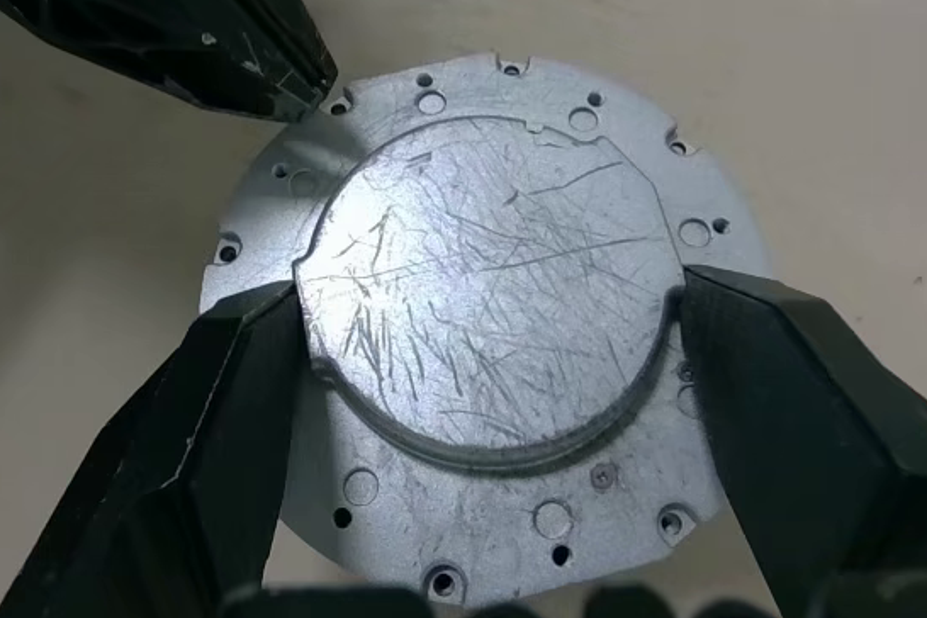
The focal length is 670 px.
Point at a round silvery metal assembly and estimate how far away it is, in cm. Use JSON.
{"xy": [484, 223], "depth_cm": 10.1}
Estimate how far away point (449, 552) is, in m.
0.085
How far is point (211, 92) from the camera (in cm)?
10.8
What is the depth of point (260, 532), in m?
0.078
